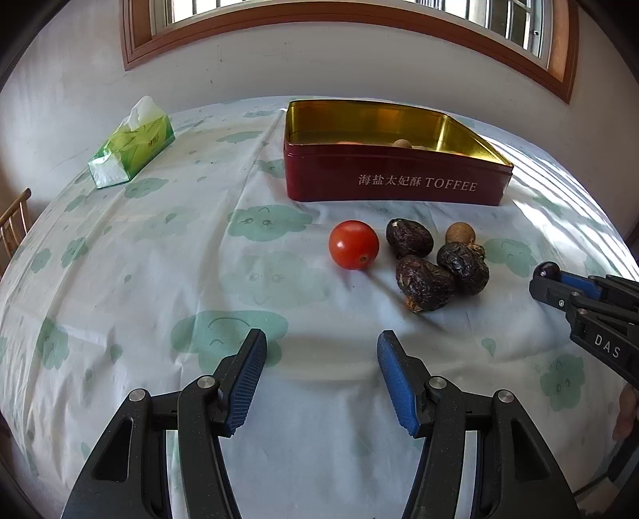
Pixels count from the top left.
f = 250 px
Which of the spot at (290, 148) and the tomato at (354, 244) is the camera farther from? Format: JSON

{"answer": "spot at (290, 148)"}

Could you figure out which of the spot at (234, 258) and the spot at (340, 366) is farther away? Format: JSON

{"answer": "spot at (234, 258)"}

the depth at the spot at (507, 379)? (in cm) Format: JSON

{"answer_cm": 10.5}

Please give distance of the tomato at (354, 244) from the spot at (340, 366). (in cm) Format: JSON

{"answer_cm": 6.8}

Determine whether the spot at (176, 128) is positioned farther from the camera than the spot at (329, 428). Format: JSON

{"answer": true}

